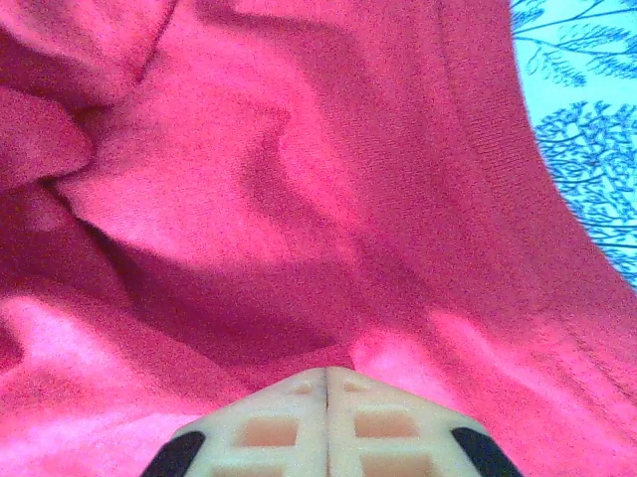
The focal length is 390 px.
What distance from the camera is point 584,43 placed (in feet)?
0.353

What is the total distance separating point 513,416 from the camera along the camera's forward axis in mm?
115

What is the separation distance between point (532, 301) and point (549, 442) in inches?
1.77

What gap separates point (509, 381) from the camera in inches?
4.44

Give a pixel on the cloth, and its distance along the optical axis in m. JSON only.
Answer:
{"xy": [249, 199], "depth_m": 0.108}

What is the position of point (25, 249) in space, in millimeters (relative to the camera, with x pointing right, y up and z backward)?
(-79, -3, -102)

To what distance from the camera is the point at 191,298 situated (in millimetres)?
112

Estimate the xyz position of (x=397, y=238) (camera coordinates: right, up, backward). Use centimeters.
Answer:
(2.2, 0.0, -11.1)

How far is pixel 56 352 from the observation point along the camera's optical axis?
0.097 metres

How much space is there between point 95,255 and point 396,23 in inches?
4.24

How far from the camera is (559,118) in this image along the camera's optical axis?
0.110 m

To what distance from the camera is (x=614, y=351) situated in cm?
10.4

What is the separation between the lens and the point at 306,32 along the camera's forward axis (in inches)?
4.35

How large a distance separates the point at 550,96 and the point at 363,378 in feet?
0.310

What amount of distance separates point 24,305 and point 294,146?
0.080 m
